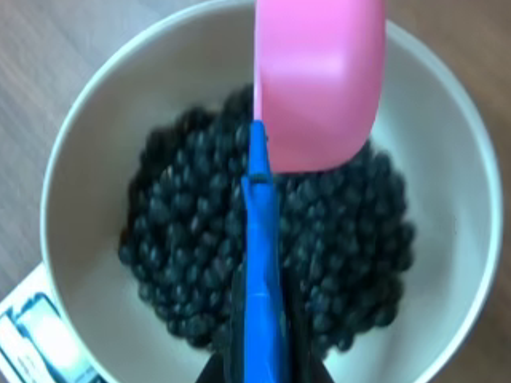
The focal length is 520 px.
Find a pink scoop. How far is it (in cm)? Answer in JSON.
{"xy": [321, 19], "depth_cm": 13.0}
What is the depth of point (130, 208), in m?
0.236
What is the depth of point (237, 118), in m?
0.246
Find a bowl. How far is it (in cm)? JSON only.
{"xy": [182, 63], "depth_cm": 22.8}
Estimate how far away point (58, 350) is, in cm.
26.4
